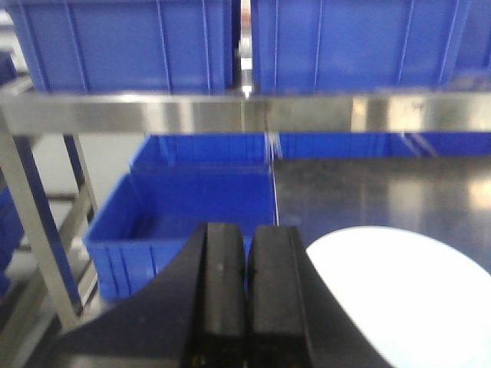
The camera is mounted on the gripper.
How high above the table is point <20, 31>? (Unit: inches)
7.8
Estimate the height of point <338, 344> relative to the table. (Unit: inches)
9.0
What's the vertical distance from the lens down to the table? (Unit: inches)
11.3
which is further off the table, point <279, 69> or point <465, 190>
point <279, 69>
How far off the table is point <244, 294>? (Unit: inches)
8.5
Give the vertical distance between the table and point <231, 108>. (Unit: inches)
3.4
